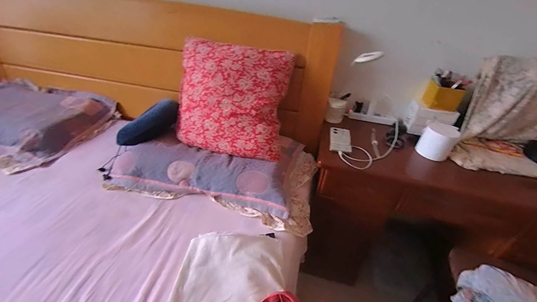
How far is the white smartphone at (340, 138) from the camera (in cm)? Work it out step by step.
Opposite edges: (342, 128), (342, 152)
Real size parallel to the image plane: about 9.2 cm
Size in the image = 152 - 128 = 24 px
Focal length: about 250 px
Distance from the camera = focal length * real size / size in the image = 250 * 9.2 / 24 = 95.8 cm
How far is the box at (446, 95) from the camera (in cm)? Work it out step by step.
Opposite edges: (424, 91), (460, 103)
Real size parallel to the image plane: about 15.2 cm
Size in the image = sqrt((460 - 424)^2 + (103 - 91)^2) = 38 px
Distance from the camera = focal length * real size / size in the image = 250 * 15.2 / 38 = 100.0 cm
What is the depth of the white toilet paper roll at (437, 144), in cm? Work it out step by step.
Opposite edges: (446, 124), (428, 159)
Real size parallel to the image plane: about 14.6 cm
Size in the image = sqrt((446 - 428)^2 + (159 - 124)^2) = 39 px
Distance from the camera = focal length * real size / size in the image = 250 * 14.6 / 39 = 93.6 cm
